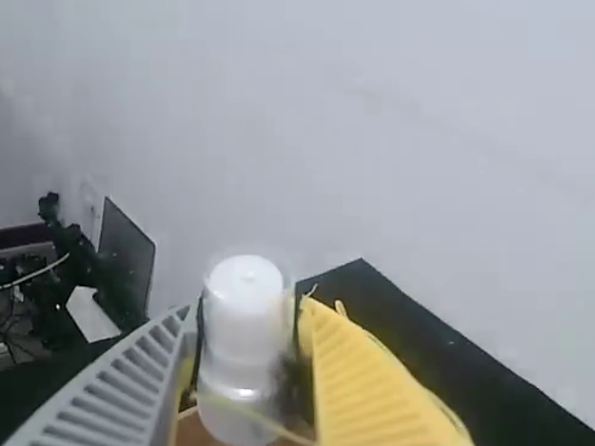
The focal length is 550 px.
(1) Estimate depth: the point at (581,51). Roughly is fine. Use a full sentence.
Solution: The point at (581,51) appears at a camera distance of 50 centimeters.
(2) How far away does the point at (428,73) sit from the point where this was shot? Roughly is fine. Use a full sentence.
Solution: The z-distance from the camera to the point at (428,73) is 61 centimeters.
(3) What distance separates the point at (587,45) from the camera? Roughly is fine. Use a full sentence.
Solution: From where the picture was taken, the point at (587,45) is about 49 centimeters away.
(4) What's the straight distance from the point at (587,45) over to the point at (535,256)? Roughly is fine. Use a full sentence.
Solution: The actual distance between the point at (587,45) and the point at (535,256) is close to 21 centimeters.
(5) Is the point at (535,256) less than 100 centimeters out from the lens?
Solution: Yes
